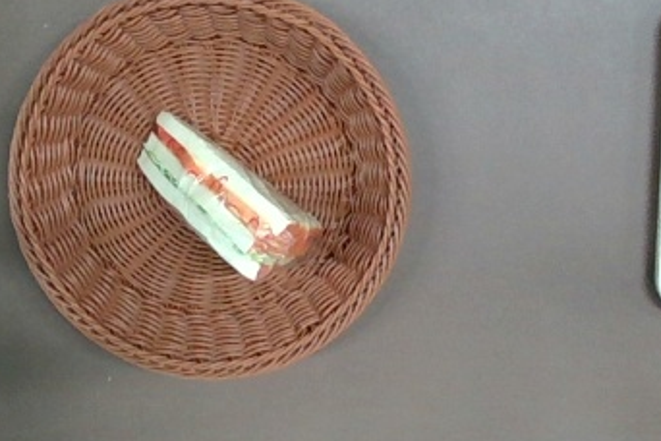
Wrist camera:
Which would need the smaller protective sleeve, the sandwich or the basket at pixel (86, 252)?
the sandwich

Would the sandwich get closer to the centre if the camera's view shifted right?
no

